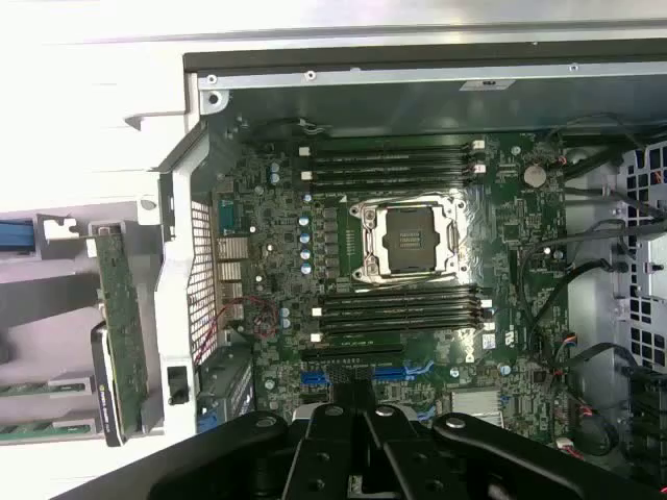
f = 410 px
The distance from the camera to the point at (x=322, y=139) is 351mm.
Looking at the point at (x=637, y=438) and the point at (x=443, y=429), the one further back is the point at (x=637, y=438).
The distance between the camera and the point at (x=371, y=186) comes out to 357mm.
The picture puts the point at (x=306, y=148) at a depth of 339mm.
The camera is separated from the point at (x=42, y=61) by 367mm.
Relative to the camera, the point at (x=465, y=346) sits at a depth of 366mm.
